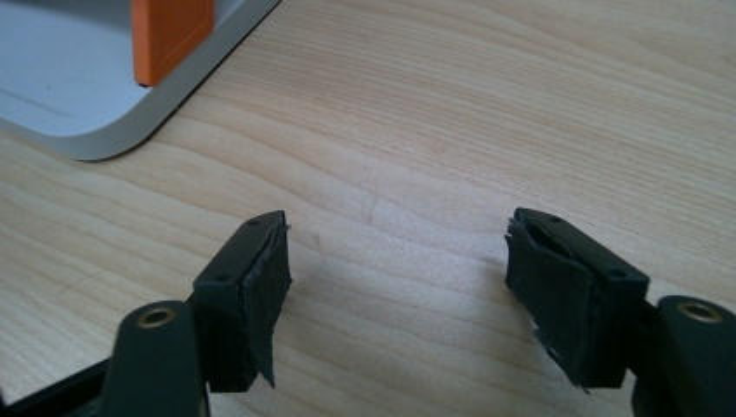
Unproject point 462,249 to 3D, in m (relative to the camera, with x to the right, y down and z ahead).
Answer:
(0.028, 0.012, 0.112)

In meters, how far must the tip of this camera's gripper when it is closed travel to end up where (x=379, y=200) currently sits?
0.014

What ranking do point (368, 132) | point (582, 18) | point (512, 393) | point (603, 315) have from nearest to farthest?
1. point (603, 315)
2. point (512, 393)
3. point (368, 132)
4. point (582, 18)

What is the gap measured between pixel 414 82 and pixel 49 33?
0.153 metres

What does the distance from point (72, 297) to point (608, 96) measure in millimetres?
193

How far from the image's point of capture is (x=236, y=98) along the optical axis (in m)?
0.150

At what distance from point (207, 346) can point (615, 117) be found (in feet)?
0.486

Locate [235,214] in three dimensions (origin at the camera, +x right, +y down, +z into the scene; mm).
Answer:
(-43, 2, 122)

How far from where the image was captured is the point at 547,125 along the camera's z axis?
0.135 m

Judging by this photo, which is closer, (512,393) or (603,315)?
(603,315)

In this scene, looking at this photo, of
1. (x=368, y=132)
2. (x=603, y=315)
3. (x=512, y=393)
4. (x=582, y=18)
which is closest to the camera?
(x=603, y=315)

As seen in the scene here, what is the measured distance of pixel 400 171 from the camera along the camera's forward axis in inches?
5.03

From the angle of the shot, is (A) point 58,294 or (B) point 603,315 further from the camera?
(A) point 58,294

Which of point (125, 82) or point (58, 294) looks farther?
point (125, 82)

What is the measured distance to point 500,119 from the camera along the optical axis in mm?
137

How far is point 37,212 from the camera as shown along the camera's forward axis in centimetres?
12.6

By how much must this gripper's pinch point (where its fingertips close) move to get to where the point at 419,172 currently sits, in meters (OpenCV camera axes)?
(0.009, -0.018, 0.015)

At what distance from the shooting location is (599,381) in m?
0.067

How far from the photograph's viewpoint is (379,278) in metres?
0.109

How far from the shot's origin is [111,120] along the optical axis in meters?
0.126

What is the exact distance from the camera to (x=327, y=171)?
0.424ft

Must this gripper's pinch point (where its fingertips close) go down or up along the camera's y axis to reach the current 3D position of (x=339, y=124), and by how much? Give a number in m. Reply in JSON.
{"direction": "up", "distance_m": 0.038}

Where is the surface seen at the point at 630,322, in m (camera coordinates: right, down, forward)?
(0.044, 0.019, 0.063)

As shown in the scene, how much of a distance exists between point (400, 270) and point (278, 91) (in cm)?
8.8

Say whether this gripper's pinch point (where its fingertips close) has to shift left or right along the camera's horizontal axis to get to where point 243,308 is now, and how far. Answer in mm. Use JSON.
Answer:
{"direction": "left", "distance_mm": 30}

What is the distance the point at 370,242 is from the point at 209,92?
94 millimetres
